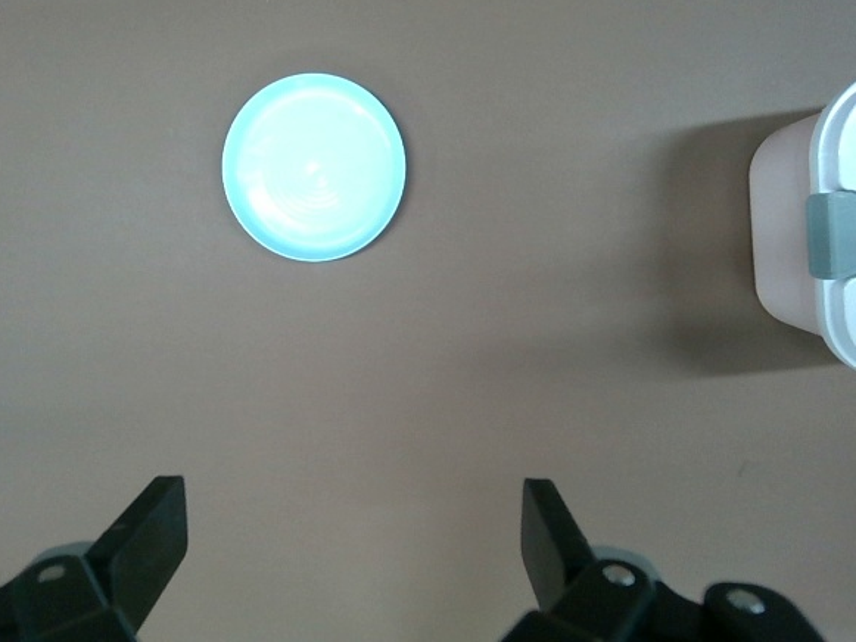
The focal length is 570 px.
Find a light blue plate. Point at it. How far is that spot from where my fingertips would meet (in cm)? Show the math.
Where the fingertips would meet: pixel (353, 510), depth ≈ 16.4 cm
Light blue plate: pixel (314, 149), depth ≈ 57.8 cm
Forward = object depth - fingertip depth = 57.8 - 16.4 = 41.4 cm
Right of the fingertips ≈ -6.5 cm
Down from the fingertips ≈ -21.0 cm
Total distance = √(forward² + right² + down²) = √(41.4² + (-6.5)² + (-21.0)²) = 46.9 cm
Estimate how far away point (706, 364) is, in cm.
59.1
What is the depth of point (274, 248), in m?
0.583
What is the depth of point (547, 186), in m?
0.578
